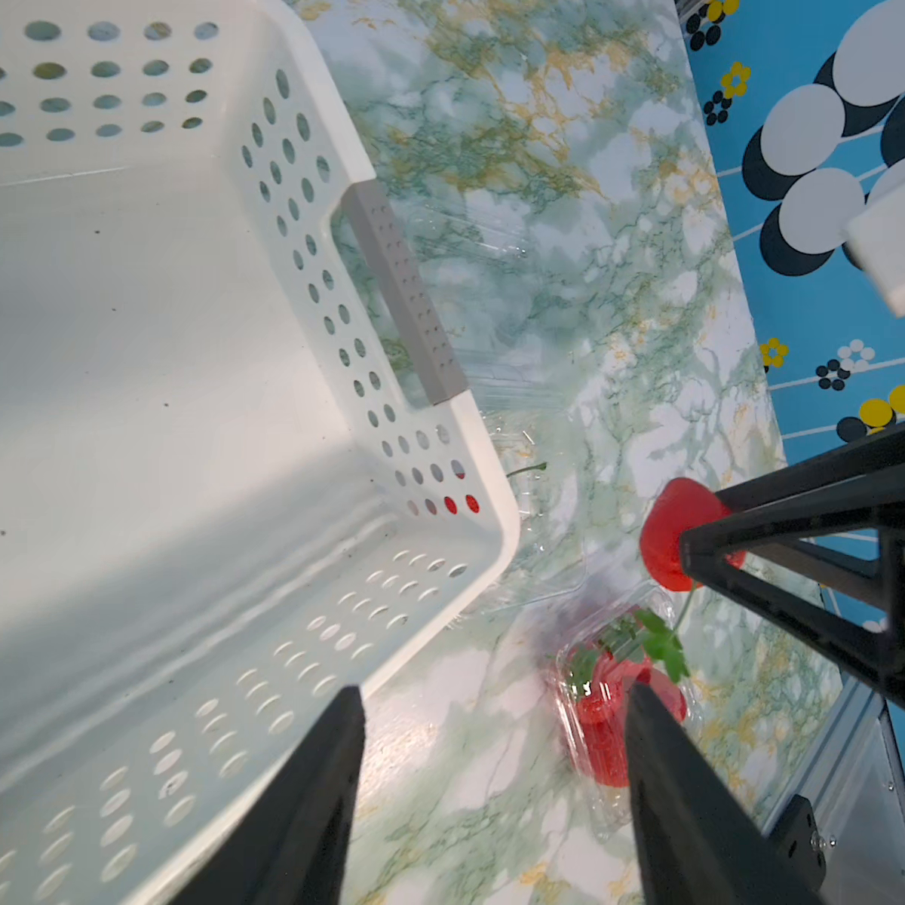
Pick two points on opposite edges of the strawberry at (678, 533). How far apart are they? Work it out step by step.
Real size ≈ 4.0 cm
Opposite edges: (655, 580), (703, 486)
Size in pixels = √((703 − 655)² + (580 − 486)²) = 106 px
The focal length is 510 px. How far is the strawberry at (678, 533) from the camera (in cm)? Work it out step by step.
Distance from the camera = focal length × real size ÷ size in pixels = 510 × 4.0 ÷ 106 = 19.2 cm
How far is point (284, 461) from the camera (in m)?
0.234
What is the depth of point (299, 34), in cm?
17.8
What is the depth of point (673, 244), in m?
0.461
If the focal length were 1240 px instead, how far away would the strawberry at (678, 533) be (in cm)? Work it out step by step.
Distance from the camera = focal length × real size ÷ size in pixels = 1240 × 4.0 ÷ 106 = 46.8 cm
